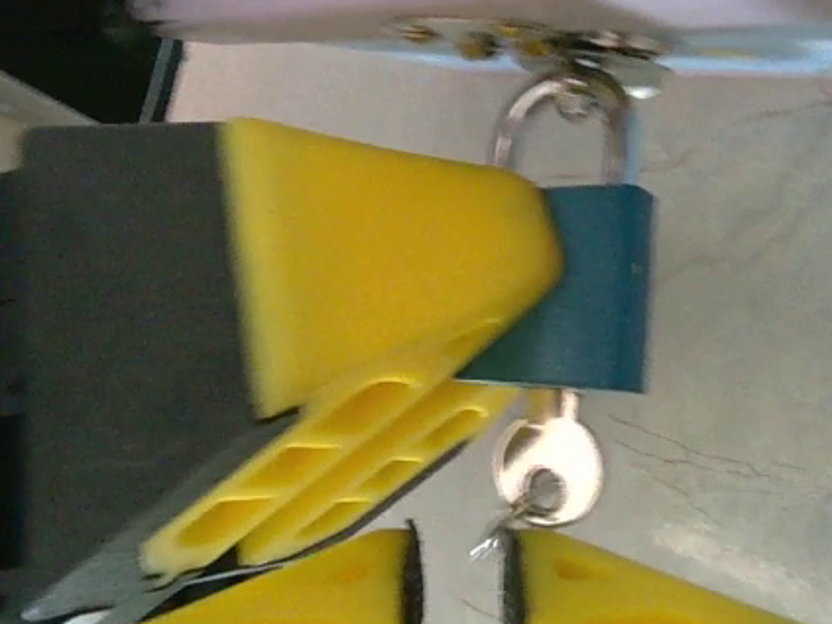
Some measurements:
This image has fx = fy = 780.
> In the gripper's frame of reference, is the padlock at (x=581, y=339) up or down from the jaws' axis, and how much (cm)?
Up: 2.7 centimeters
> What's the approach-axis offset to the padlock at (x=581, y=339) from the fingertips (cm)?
0.8 centimeters
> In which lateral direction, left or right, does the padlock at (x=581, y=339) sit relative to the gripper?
Right
